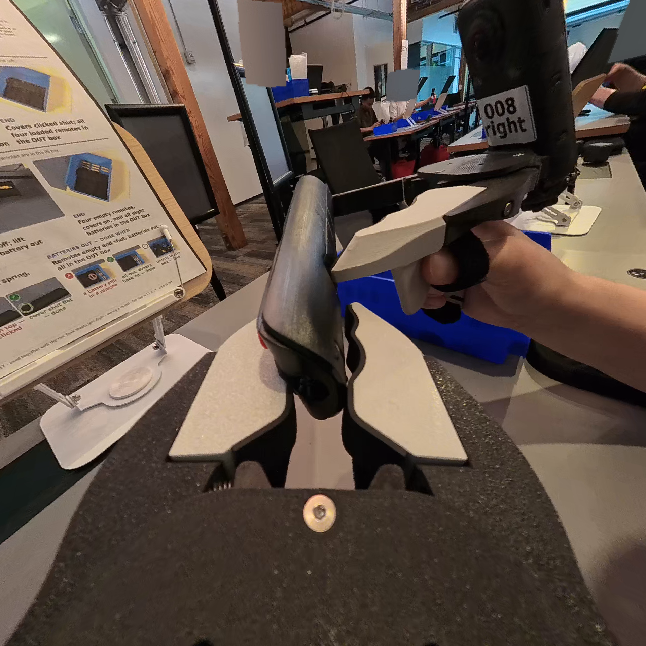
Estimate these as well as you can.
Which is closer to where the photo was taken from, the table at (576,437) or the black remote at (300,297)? The black remote is closer.
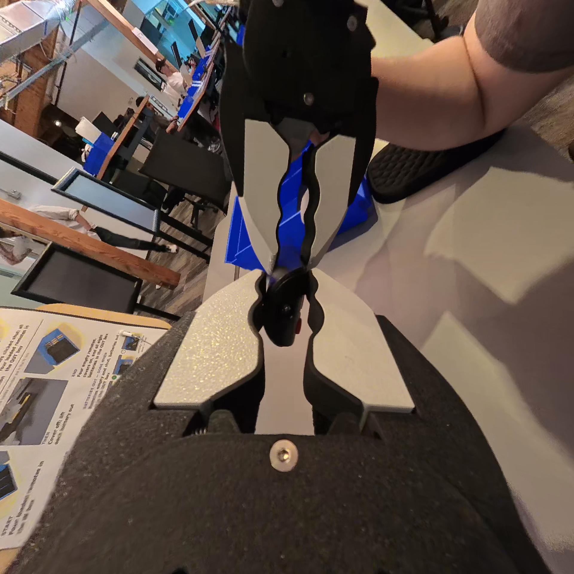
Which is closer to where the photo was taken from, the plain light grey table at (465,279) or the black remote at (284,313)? The black remote is closer.
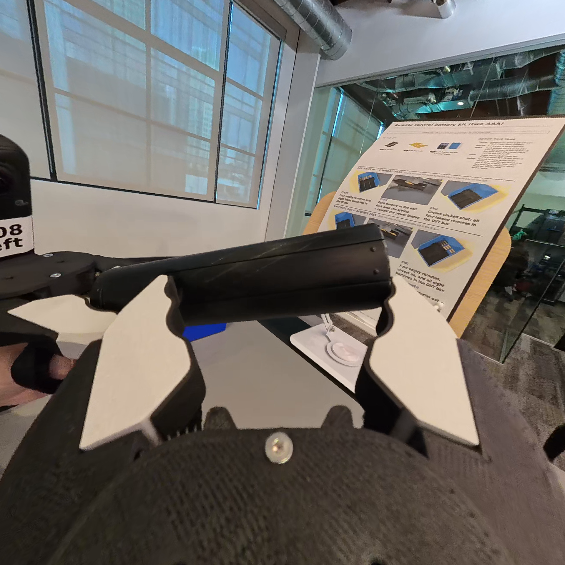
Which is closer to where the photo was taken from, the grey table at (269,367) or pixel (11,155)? Pixel (11,155) is closer.
